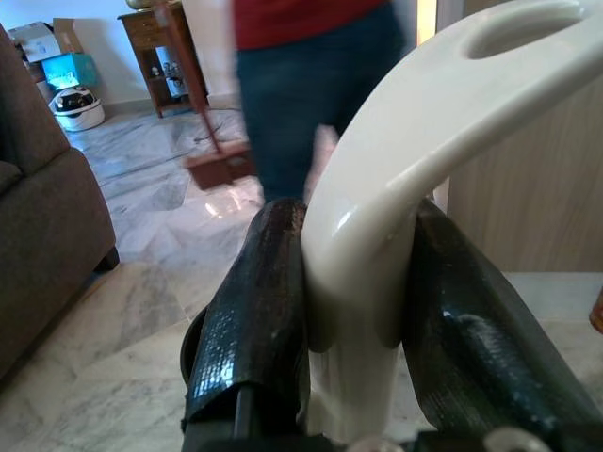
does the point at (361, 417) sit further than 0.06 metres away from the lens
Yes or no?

yes

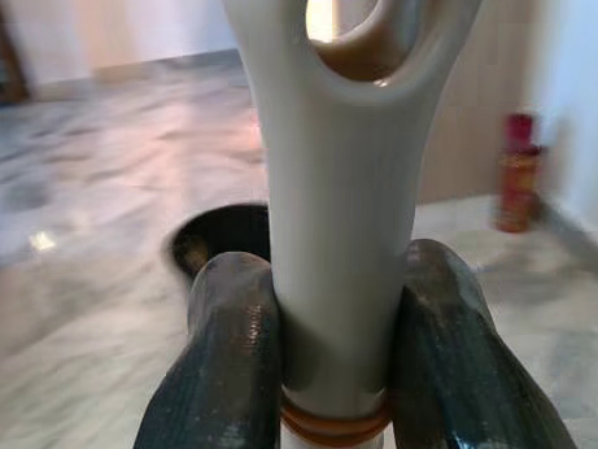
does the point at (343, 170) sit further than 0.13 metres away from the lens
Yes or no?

no

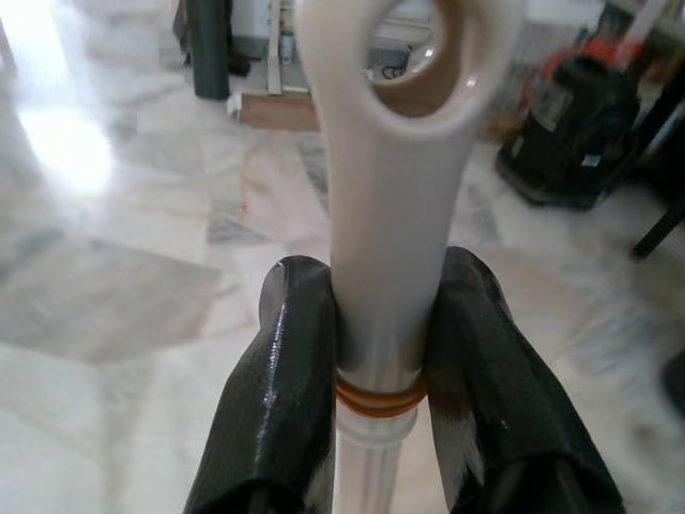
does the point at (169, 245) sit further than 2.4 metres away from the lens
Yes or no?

no

